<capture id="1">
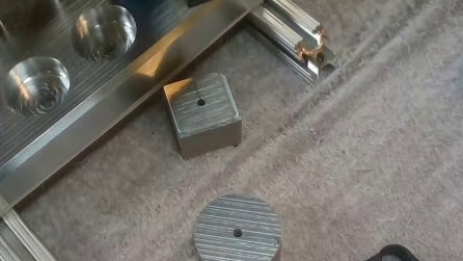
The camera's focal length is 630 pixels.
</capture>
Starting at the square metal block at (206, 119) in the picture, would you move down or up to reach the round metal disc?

down

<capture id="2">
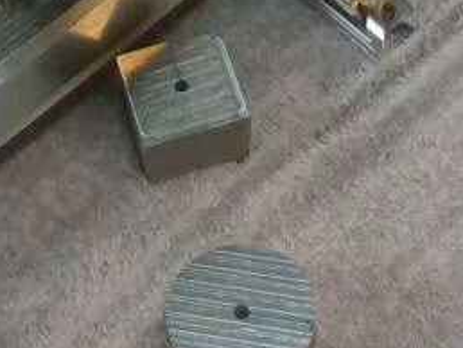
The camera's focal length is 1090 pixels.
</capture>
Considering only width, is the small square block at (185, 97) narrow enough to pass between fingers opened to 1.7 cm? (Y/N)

N

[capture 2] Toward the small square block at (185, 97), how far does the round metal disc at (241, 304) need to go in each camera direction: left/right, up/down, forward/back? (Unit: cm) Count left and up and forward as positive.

+2, +7, +3

